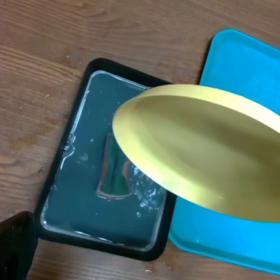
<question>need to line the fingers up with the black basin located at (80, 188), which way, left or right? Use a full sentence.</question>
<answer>With the gripper as reference, the black basin located at (80, 188) sits to the left.</answer>
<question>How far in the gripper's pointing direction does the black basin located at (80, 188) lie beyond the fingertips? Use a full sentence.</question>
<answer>In the gripper's forward direction, the gap from the tips to the black basin located at (80, 188) measures 9.8 in.</answer>
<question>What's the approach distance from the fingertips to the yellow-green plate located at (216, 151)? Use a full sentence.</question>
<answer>The gripper's remaining advance to be level with the yellow-green plate located at (216, 151) is 5.6 in.</answer>
